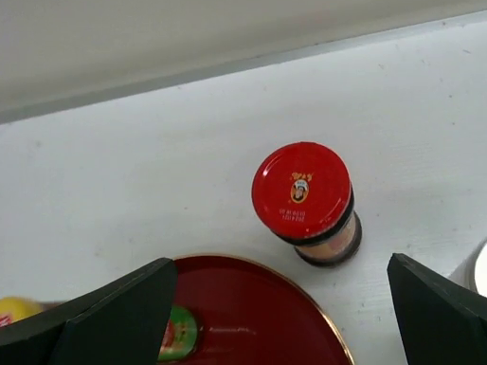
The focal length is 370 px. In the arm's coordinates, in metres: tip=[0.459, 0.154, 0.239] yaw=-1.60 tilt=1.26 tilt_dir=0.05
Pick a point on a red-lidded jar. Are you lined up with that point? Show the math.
Red-lidded jar: at (303, 196)
Where the gripper would land if lowered straight down: (346, 319)
Offset right in the image ≈ -0.007 m
Offset up in the image ≈ 0.064 m
Image right, in the arm's axes = (cos(yaw), sin(yaw)) = (cos(-1.60), sin(-1.60)) = (-0.029, -1.000)
Image up, in the arm's axes = (-sin(yaw), cos(yaw)) = (1.000, -0.029)
Move = offset right × image right + offset up × image up = -0.007 × (-0.029, -1.000) + 0.064 × (1.000, -0.029) = (0.064, 0.005) m
New position = tip + move = (0.459, 0.154) + (0.064, 0.005) = (0.523, 0.159) m
Distance to move = √(0.064² + 0.005²) = 0.064 m
Lined up (within 0.02 m)? 0.064 ≥ 0.02, so no
